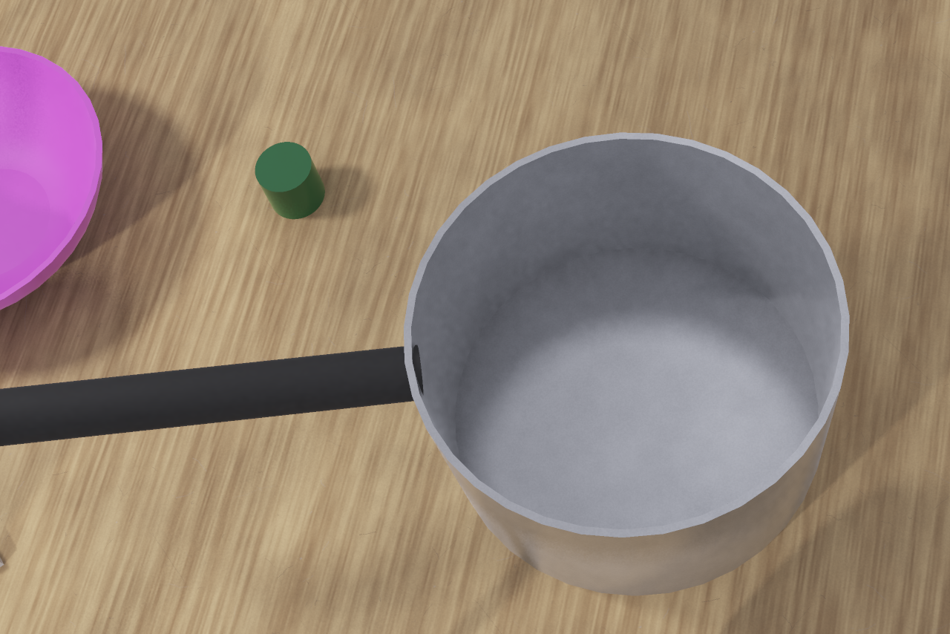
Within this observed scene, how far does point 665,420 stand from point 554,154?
0.13m

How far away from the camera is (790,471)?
0.52m

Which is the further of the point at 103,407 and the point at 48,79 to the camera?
the point at 48,79

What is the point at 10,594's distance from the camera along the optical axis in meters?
0.64

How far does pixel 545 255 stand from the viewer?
0.65 m

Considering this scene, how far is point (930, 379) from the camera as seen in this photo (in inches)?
24.37

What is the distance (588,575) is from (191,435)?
0.663 feet

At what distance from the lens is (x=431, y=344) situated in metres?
0.59

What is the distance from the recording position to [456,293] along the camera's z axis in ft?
2.01

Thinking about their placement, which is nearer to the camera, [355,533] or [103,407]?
[103,407]

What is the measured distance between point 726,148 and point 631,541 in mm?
239

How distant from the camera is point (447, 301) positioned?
606 mm

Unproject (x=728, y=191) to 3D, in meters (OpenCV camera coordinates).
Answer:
(0.105, -0.052, 0.591)

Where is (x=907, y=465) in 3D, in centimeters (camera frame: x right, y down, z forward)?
(18.3, 6.3, 60.5)

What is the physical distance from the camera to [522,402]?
0.64 m

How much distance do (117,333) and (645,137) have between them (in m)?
0.28

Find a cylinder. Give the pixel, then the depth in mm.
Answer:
(290, 180), 680 mm
